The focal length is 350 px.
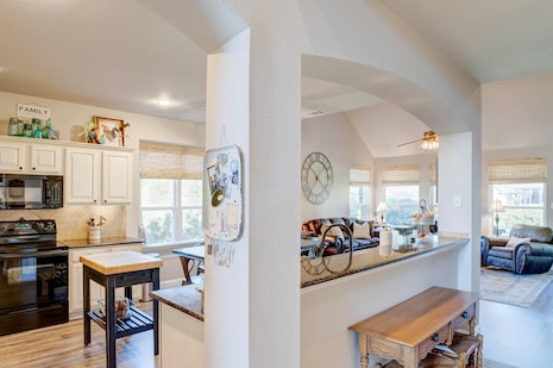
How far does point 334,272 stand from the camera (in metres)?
1.96

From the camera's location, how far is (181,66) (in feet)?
10.3

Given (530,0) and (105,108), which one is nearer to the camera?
(530,0)

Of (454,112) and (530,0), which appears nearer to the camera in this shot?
(530,0)

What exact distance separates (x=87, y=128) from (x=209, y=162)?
3.64 metres

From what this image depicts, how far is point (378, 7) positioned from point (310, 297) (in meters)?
1.72

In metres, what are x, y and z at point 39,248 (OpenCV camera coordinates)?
(-2.52, 0.69, 3.64)

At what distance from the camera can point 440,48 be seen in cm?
281

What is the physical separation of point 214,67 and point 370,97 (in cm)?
285

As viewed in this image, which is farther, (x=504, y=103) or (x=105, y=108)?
(x=504, y=103)

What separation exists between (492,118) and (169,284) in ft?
22.4

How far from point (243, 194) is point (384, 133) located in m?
8.07

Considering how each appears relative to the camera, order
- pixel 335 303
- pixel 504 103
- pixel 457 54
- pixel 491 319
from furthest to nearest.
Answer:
pixel 504 103 → pixel 491 319 → pixel 457 54 → pixel 335 303

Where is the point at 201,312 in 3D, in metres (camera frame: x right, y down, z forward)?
(-0.35, 0.60, 1.63)

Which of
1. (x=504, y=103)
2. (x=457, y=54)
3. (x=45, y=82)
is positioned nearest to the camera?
(x=457, y=54)

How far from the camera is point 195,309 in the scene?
1679mm

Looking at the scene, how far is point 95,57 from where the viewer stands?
9.66 ft

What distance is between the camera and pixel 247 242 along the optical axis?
4.35 feet

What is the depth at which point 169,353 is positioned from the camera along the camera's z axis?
6.21 ft

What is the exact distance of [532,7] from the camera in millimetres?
2263

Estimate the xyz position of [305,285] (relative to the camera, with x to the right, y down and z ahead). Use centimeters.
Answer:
(14, 49, 170)

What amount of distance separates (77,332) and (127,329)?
0.91 meters

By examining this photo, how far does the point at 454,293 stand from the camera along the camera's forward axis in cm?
284
